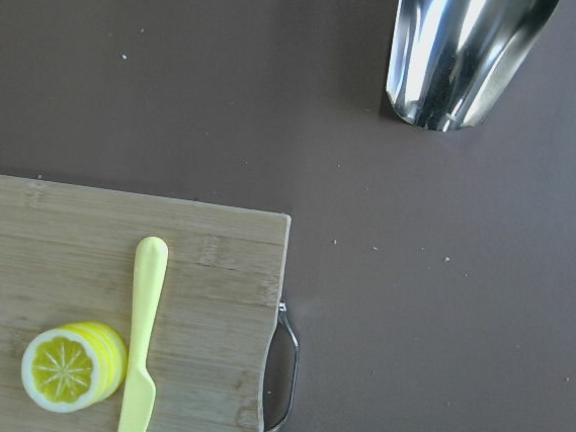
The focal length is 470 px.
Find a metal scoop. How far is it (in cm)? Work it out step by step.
Location: (476, 4)
Edges: (395, 20), (532, 43)
Span in the image = sqrt((532 - 395)^2 + (43 - 20)^2) = 139 px
Physical span: about 9.1 cm
Distance = focal length * physical span / span in the image = 470 * 9.1 / 139 = 30.8 cm
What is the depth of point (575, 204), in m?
0.326
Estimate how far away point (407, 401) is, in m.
0.339
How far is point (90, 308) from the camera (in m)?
0.336
